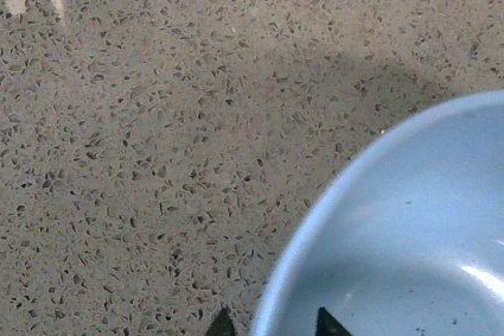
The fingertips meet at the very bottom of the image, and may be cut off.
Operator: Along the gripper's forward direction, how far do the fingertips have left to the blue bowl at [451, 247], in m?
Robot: Approx. 0.036 m
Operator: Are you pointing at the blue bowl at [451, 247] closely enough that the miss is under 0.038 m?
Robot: No
